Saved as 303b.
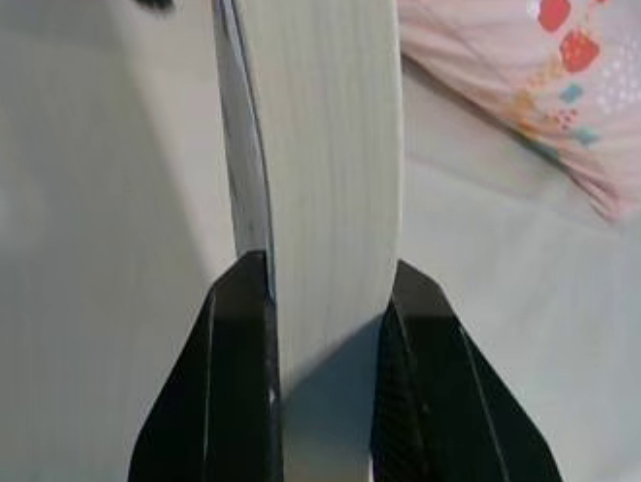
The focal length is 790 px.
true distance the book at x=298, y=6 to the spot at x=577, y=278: 542 mm
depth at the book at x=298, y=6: 72 mm
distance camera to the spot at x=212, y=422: 73 mm
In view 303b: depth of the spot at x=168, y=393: 76 mm
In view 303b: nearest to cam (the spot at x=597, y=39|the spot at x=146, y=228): The spot at x=146, y=228
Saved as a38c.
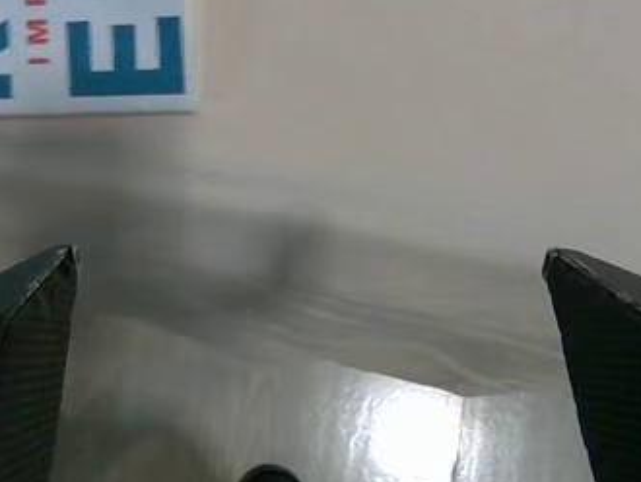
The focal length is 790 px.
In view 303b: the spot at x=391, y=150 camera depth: 77 mm
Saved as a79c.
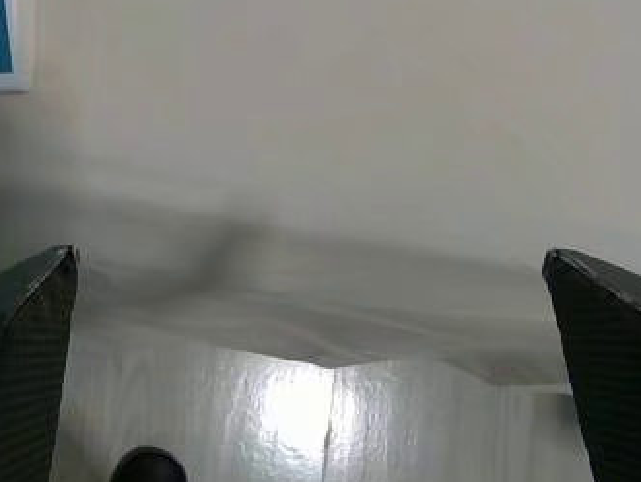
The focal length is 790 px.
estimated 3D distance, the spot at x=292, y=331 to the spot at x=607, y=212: 149 mm
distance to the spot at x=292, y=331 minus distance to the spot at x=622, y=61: 83 mm
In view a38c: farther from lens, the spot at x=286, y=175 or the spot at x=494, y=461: The spot at x=494, y=461
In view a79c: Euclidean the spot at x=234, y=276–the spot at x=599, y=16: 157 mm
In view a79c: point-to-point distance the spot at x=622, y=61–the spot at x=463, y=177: 73 mm
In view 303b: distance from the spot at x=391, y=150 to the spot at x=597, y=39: 511 mm
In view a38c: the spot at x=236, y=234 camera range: 272 mm
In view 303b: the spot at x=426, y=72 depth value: 533 mm
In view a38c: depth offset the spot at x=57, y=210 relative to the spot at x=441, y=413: -461 mm
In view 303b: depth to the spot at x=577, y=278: 579 mm
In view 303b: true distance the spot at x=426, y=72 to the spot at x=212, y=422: 486 mm
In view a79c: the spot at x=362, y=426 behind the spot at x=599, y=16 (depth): 467 mm
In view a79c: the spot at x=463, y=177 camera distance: 263 mm
